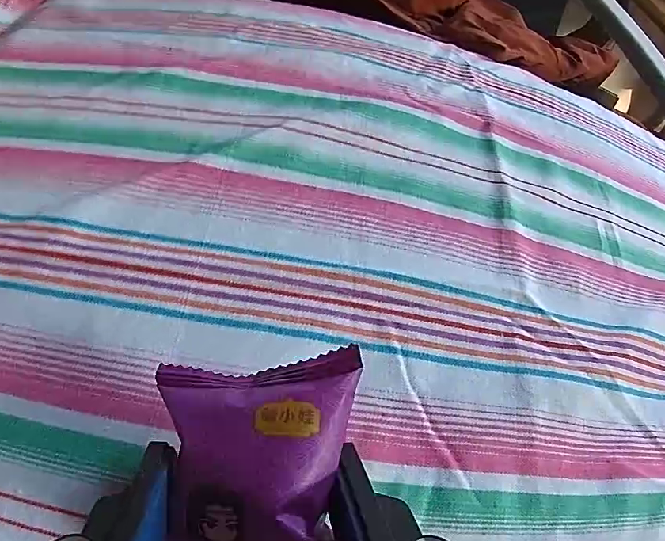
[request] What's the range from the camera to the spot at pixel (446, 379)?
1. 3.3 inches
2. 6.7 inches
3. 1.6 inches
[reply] 2
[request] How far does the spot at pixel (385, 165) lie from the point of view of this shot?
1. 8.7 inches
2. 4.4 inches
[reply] 1
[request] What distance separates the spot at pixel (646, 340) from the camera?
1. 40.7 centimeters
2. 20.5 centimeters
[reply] 2
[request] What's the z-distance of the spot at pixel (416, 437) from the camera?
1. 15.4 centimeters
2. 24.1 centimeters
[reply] 1
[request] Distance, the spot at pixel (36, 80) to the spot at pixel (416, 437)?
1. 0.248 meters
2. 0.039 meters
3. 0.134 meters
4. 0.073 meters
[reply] 1
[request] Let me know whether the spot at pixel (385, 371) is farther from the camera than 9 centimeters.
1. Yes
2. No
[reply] 1
